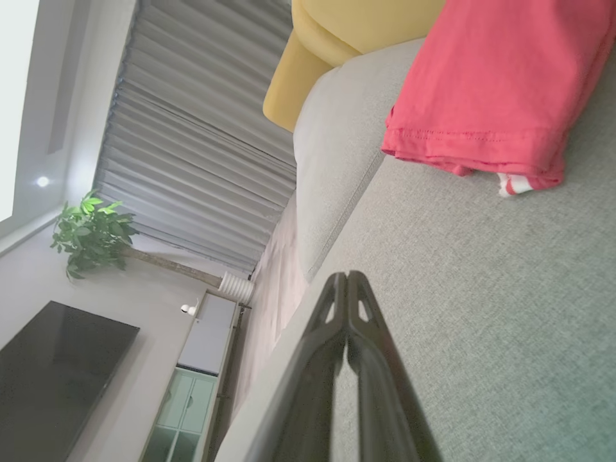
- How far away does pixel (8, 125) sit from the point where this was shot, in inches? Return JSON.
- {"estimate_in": 108.8}
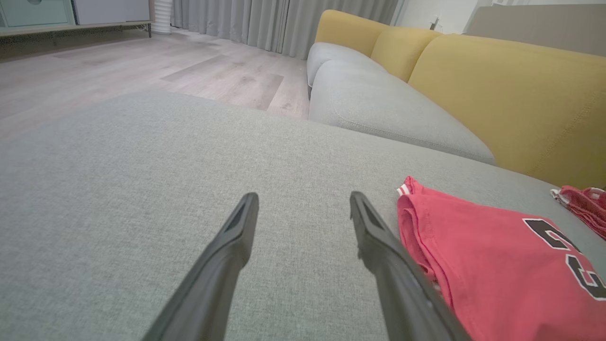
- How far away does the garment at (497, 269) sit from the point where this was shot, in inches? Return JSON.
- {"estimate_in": 7.7}
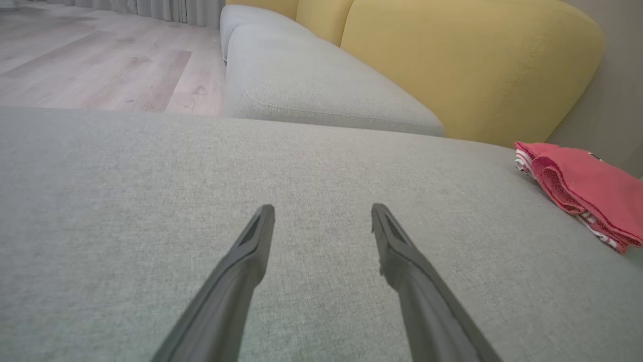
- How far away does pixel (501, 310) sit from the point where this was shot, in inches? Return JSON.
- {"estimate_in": 6.3}
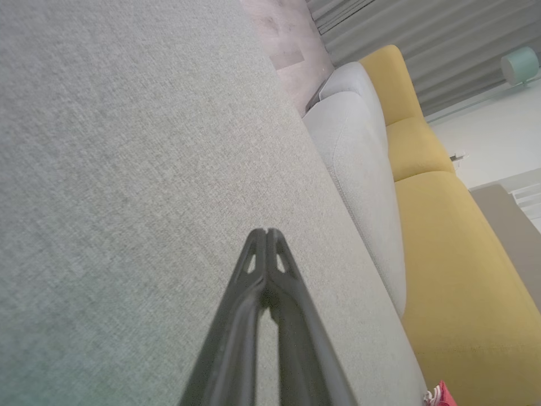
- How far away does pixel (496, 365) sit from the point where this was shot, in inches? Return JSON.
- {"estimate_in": 26.7}
